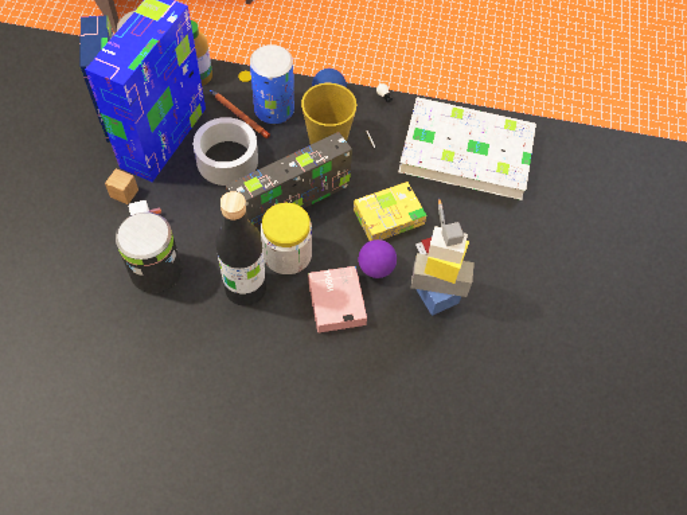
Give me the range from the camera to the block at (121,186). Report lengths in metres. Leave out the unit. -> 1.21
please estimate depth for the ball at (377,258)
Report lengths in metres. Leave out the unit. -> 1.15
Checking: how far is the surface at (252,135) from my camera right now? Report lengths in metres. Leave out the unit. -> 1.26
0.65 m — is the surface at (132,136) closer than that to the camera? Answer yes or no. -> No.
